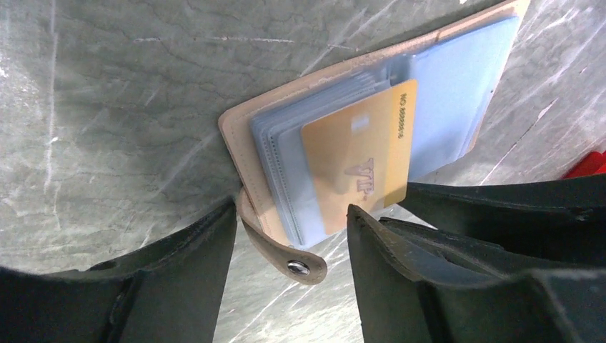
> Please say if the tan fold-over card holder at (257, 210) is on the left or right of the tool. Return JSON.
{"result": "left"}
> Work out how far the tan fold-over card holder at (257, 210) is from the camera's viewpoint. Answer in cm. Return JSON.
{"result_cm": 15.1}
